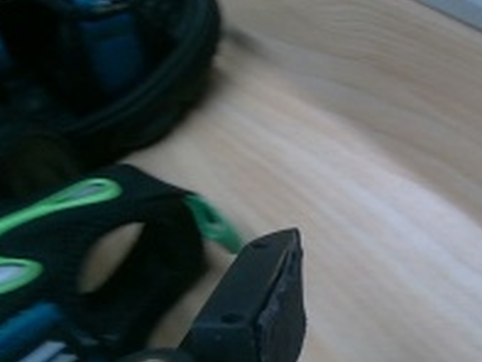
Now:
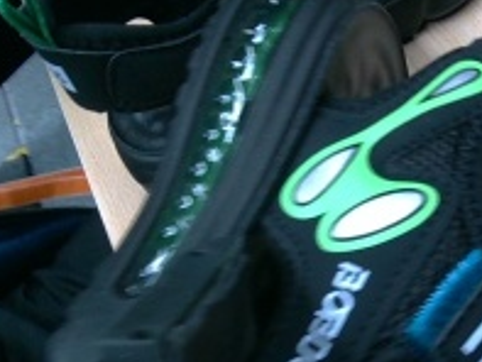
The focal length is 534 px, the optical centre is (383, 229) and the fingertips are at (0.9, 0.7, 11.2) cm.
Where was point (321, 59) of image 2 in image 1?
out of view
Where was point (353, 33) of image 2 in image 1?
[17, 152]
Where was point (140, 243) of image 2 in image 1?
out of view
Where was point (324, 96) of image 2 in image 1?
out of view
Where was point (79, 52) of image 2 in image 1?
out of view
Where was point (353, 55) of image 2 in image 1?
[17, 167]
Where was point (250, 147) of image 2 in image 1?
out of view
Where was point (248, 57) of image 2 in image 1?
out of view
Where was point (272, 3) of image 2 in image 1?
out of view
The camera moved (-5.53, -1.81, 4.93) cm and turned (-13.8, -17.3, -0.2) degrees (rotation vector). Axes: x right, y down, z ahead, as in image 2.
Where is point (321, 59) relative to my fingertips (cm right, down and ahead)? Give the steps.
Match in image 1: out of view, so can't triangulate
Depth ≈ 12.4 cm
Right of the camera = (x - centre x) * depth / focal length = (321 - 383) * 12.4 / 534 = -1.4 cm
Down from the camera = (y - centre y) * depth / focal length = (59 - 229) * 12.4 / 534 = -3.9 cm
From the fingertips = (right, down, depth) - fingertips = (-1.4, -3.9, 12.4) - (0.9, 0.7, 11.2) = (-2.3, -4.6, 1.2) cm
Would closing now pinch that exact spot? no
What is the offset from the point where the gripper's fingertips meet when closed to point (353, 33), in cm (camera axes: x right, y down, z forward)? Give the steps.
Match in image 1: (17, 152)
Lens distortion: small
Without the rotation = (17, 152) rotated by (13.8, 17.3, 0.2) degrees = (205, 33)
Disparity in x = 205 - 353 = -148 px
Pixels from centre = 205 - 383 = -178 px
Depth = (focal length * move right - pixels from centre * move ahead) / disparity = (534 * (-5.53) - (-178) * 4.93) / (-148) = (-2953.02 - (-877.54)) / (-148) = -2075.48 / (-148) = 14.0 cm
Right of the camera = (x - centre x) * depth / focal length = (353 - 383) * 14.0 / 534 = -0.8 cm
Down from the camera = (y - centre y) * depth / focal length = (33 - 229) * 14.0 / 534 = -5.1 cm
From the fingertips = (right, down, depth) - fingertips = (-0.8, -5.1, 14.0) - (0.9, 0.7, 11.2) = (-1.7, -5.8, 2.8) cm
Would closing now pinch that exact spot? no
